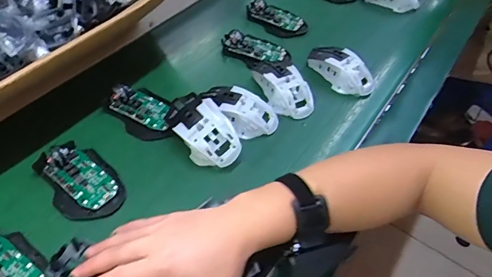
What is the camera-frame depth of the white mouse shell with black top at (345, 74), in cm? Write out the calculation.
Edge pixels: (318, 47), (368, 95)
Real span across the line of sight ≈ 10.9 cm
Apparent span = √((368 − 318)² + (95 − 47)²) = 69 px
Focal length ≈ 400 px
Distance = focal length × real span / apparent span = 400 × 10.9 / 69 = 63.2 cm
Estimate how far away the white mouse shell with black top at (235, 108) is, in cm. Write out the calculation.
Edge pixels: (221, 86), (268, 135)
Real span across the line of sight ≈ 9.5 cm
Apparent span = √((268 − 221)² + (135 − 86)²) = 68 px
Distance = focal length × real span / apparent span = 400 × 9.5 / 68 = 55.9 cm
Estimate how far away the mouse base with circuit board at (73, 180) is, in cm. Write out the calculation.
Edge pixels: (60, 144), (102, 218)
Real span across the line of sight ≈ 9.9 cm
Apparent span = √((102 − 60)² + (218 − 144)²) = 85 px
Distance = focal length × real span / apparent span = 400 × 9.9 / 85 = 46.6 cm
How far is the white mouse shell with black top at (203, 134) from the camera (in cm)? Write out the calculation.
Edge pixels: (181, 96), (227, 166)
Real span across the line of sight ≈ 10.7 cm
Apparent span = √((227 − 181)² + (166 − 96)²) = 84 px
Distance = focal length × real span / apparent span = 400 × 10.7 / 84 = 51.0 cm
